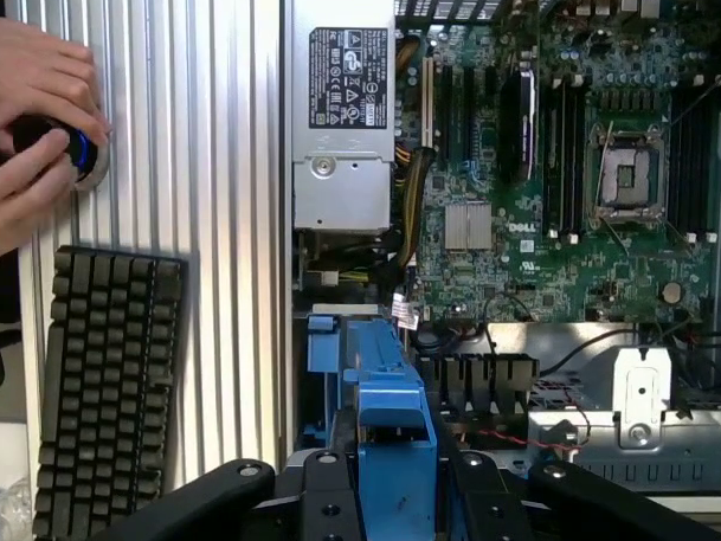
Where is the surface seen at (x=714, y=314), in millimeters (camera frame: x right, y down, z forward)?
(350, 43, 460)

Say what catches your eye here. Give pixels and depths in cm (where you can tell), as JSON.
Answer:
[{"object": "black keyboard", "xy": [107, 395], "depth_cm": 43.8}, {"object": "green motherboard", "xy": [544, 169]}, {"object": "black blue-ringed knob", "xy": [71, 152], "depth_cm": 42.6}]

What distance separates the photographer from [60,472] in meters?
0.44

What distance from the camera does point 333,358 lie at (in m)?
0.32

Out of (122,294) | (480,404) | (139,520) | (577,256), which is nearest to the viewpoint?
(139,520)

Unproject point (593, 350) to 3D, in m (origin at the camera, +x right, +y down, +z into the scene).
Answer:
(0.238, 0.082, 0.474)

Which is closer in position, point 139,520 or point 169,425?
point 139,520

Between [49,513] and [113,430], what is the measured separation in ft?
0.36

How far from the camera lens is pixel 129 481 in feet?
1.45

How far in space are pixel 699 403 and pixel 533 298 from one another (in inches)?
6.33

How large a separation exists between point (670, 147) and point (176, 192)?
490 millimetres

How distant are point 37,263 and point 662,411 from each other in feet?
1.98

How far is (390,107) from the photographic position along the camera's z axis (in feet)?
0.99

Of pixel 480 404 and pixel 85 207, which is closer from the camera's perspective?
pixel 480 404

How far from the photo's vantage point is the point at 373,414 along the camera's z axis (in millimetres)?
122

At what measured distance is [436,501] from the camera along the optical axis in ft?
0.38

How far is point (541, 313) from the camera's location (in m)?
0.46

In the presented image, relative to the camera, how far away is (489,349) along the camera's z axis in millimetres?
473
